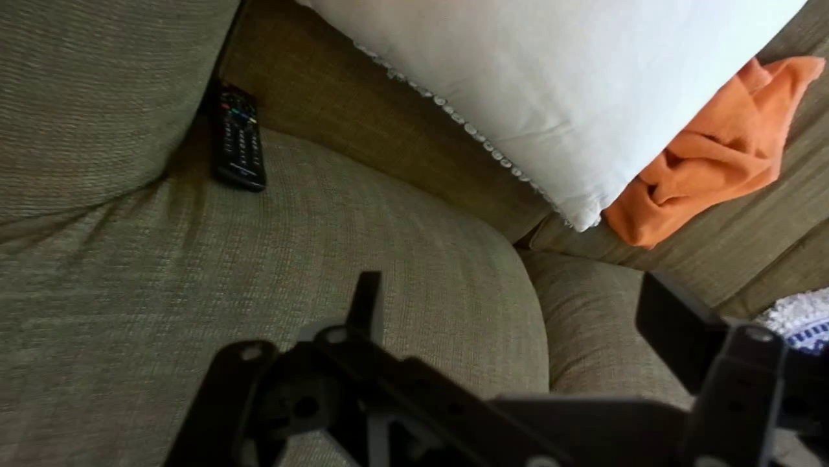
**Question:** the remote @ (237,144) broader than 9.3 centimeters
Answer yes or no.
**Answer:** no

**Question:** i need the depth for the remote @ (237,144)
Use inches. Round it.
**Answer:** 19 inches

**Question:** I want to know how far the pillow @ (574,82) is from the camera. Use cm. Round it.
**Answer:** 48 centimeters

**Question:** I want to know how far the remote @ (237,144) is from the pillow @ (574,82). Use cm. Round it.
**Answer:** 34 centimeters

